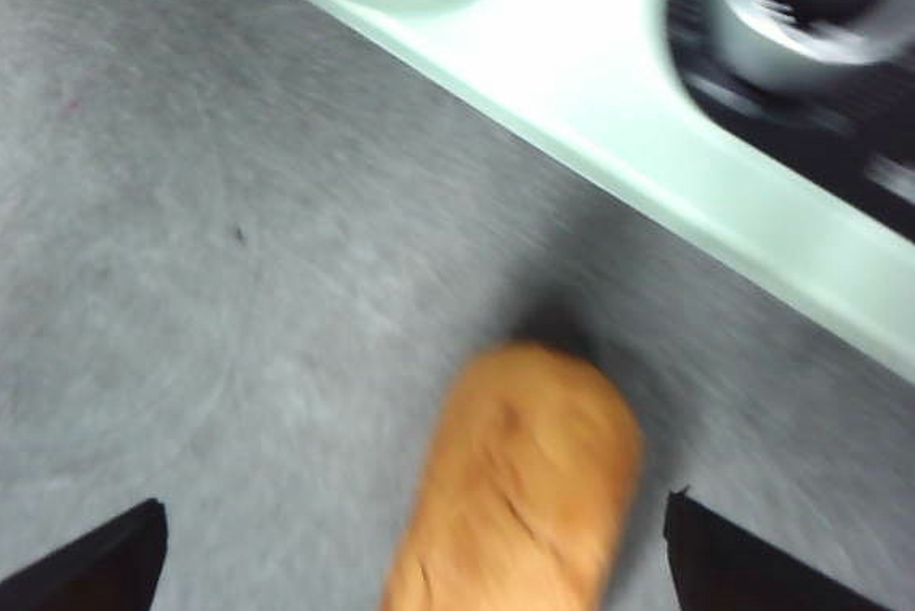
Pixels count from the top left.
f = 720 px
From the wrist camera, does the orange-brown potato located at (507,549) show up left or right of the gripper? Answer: Right
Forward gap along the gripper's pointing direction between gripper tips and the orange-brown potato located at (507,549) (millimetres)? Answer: 26 millimetres
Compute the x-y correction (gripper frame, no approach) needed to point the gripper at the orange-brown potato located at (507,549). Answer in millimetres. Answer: Right 19 millimetres and down 25 millimetres
